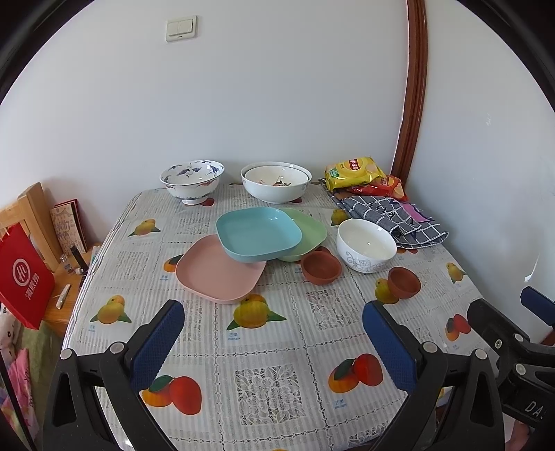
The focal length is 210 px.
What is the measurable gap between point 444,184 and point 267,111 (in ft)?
2.105

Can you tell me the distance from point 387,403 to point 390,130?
84.9 centimetres

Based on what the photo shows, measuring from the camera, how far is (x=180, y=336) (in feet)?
0.866

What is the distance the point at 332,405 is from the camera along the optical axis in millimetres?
202

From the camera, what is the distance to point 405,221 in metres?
0.496

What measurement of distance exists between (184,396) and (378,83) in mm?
959

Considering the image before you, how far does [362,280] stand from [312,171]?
1.532ft

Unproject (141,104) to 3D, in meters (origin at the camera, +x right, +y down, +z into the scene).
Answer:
(-0.405, -0.418, 0.454)

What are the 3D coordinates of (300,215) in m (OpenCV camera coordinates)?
(0.060, -0.059, 0.483)

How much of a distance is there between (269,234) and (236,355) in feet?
0.734

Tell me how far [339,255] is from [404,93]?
71.9cm

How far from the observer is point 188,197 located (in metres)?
0.505

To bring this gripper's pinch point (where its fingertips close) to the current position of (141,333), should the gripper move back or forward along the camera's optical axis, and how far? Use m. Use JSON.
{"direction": "back", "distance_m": 0.059}

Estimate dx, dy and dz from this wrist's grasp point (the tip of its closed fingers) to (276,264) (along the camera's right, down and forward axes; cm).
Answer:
(0.4, 0.8, 26.2)

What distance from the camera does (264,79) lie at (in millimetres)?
501

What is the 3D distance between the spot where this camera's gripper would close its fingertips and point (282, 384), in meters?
0.174

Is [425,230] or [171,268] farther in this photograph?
[425,230]

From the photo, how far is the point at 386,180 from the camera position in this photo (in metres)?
0.614

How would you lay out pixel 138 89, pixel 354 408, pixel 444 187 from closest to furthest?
pixel 354 408 < pixel 138 89 < pixel 444 187

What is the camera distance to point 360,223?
0.422 metres

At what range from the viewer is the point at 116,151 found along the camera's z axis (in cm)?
51.2

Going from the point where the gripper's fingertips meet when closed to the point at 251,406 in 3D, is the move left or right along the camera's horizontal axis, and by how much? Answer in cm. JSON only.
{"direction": "left", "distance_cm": 2.7}

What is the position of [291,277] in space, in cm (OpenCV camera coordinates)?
(3.0, 6.2, 37.2)

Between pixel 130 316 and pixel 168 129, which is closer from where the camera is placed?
pixel 130 316

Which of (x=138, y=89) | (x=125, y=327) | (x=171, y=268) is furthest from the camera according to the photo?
(x=138, y=89)

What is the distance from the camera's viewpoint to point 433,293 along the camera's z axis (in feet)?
1.121

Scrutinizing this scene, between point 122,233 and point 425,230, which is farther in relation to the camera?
point 425,230
